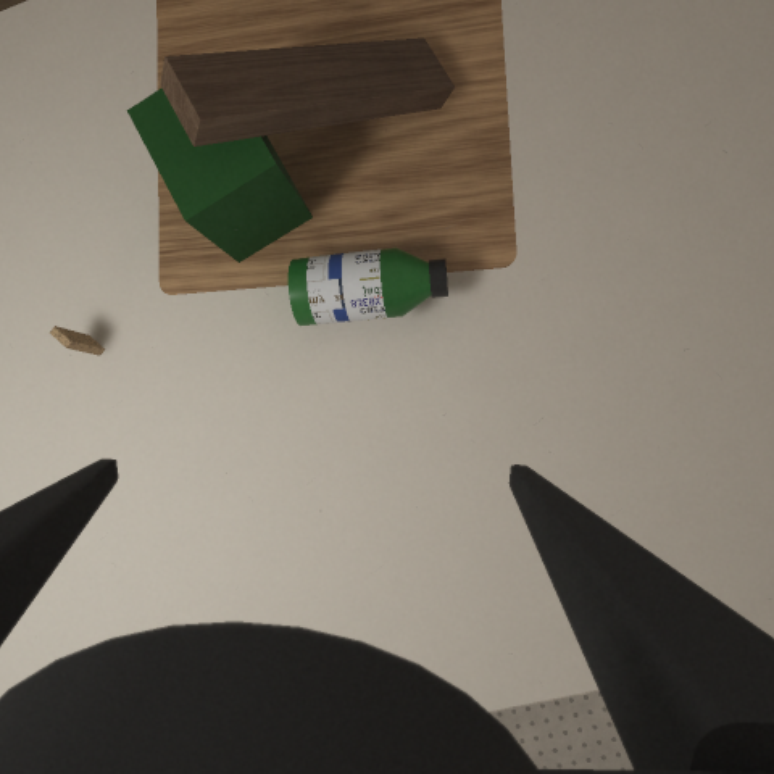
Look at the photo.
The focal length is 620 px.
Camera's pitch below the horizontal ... 81°
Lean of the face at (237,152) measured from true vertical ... 90°
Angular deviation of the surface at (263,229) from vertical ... 0°
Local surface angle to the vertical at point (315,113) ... 1°
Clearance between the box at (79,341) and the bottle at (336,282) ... 18.9 cm
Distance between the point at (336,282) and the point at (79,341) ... 23.2 cm
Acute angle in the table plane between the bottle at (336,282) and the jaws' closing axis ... 4°
